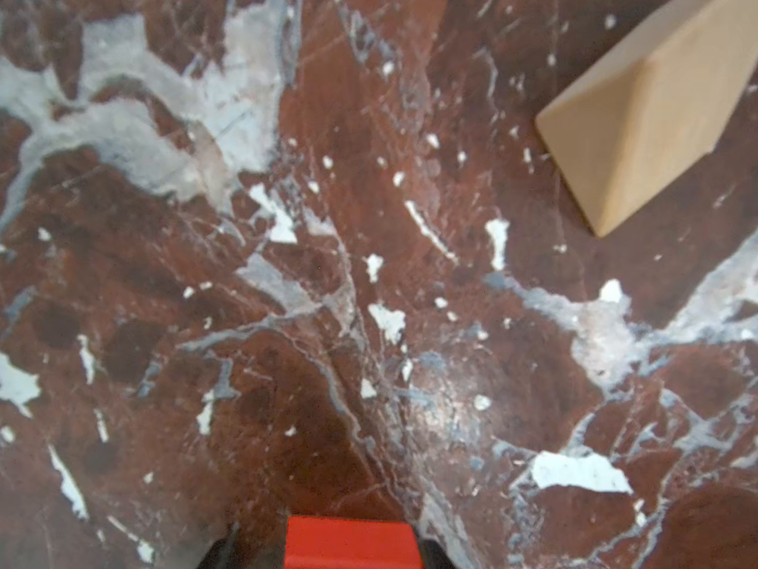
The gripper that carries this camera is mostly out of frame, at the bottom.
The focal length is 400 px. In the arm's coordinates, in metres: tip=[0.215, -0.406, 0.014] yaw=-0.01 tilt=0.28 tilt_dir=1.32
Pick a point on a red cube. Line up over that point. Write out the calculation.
Red cube: at (354, 567)
Going straight down, the gripper lands at: (326, 568)
Error right in the image ≈ 0.006 m
Error up in the image ≈ 0.008 m
Image right, in the arm's axes = (cos(yaw), sin(yaw)) = (cos(-0.01), sin(-0.01)) = (1.000, -0.010)
Image up, in the arm's axes = (-sin(yaw), cos(yaw)) = (0.010, 1.000)
Move = error right × image right + error up × image up = 0.006 × (1.000, -0.010) + 0.008 × (0.010, 1.000) = (0.006, 0.008) m
New position = tip + move = (0.215, -0.406) + (0.006, 0.008) = (0.221, -0.398) m
Distance to move = √(0.006² + 0.008²) = 0.010 m
Lined up before moving (within 0.02 m)? 0.010 < 0.02, so yes
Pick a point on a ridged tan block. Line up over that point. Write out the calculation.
Ridged tan block: at (640, 116)
Going straight down, the gripper lands at: (326, 568)
Error right in the image ≈ 0.048 m
Error up in the image ≈ 0.087 m
Image right, in the arm's axes = (cos(yaw), sin(yaw)) = (cos(-0.01), sin(-0.01)) = (1.000, -0.010)
Image up, in the arm's axes = (-sin(yaw), cos(yaw)) = (0.010, 1.000)
Move = error right × image right + error up × image up = 0.048 × (1.000, -0.010) + 0.087 × (0.010, 1.000) = (0.049, 0.087) m
New position = tip + move = (0.215, -0.406) + (0.049, 0.087) = (0.264, -0.319) m
Distance to move = √(0.049² + 0.087²) = 0.100 m
Lined up before moving (within 0.02 m)? 0.100 ≥ 0.02, so no
